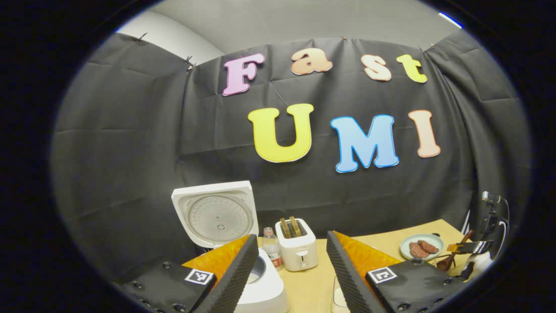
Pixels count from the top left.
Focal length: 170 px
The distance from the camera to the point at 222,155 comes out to 942 mm.
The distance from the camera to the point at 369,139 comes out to 772 mm.
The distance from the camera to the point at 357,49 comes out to 799 mm.
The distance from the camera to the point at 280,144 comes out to 889 mm.
